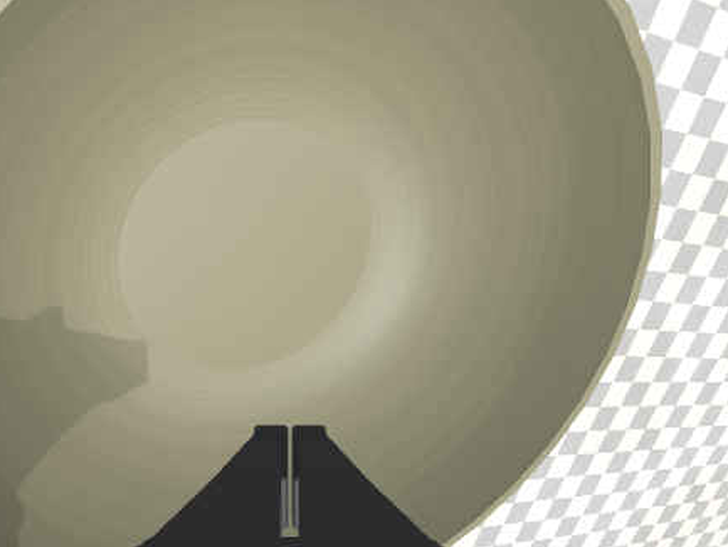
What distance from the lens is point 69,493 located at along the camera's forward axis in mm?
147

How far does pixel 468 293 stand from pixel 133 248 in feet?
0.306

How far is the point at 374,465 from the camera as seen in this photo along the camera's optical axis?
0.194 m

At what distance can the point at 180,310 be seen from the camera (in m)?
0.169

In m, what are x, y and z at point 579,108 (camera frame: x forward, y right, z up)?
(0.160, 0.046, 0.036)

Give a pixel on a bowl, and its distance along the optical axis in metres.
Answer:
(253, 211), 0.169 metres

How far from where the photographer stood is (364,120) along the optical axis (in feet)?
0.565

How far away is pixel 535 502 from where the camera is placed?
29.0cm

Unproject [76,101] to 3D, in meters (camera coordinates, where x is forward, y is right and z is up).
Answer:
(0.127, -0.056, 0.033)

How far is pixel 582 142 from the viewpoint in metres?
0.165

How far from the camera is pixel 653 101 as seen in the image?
0.151 metres

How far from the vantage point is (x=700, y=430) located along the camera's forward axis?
326 millimetres
